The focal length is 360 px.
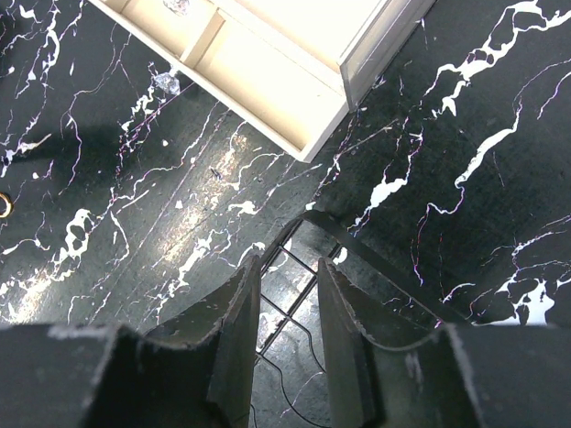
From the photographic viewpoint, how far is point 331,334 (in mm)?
97

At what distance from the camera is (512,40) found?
222 millimetres

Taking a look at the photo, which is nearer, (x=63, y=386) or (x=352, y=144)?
(x=63, y=386)

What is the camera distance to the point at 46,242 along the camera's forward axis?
0.312m

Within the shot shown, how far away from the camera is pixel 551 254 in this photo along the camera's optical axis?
22.6cm

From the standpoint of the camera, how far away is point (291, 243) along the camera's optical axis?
0.865 feet

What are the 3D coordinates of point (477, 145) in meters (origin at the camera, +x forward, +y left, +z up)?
(0.231, -0.126, 0.045)

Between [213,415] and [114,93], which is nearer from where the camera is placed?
[213,415]

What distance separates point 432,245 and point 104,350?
23.9cm

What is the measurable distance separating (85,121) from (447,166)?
28.0cm

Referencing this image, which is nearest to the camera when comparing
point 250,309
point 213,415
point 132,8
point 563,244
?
point 213,415

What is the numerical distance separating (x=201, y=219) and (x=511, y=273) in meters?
0.222

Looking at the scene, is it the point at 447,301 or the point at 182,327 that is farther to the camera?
the point at 447,301

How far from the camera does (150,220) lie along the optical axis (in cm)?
28.8

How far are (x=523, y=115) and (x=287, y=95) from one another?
154mm

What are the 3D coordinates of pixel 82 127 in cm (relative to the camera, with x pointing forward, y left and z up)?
(29.5, 16.7, 7.0)

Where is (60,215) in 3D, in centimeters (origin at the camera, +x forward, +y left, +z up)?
(30.6, 19.2, -0.2)

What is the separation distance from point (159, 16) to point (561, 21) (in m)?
0.268

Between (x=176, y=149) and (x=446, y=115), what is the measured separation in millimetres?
196

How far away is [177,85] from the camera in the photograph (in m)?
0.255

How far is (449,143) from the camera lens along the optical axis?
0.235 m

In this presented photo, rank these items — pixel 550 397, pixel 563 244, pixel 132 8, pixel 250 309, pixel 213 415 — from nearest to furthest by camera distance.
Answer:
pixel 550 397, pixel 213 415, pixel 250 309, pixel 563 244, pixel 132 8

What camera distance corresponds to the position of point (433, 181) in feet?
0.785
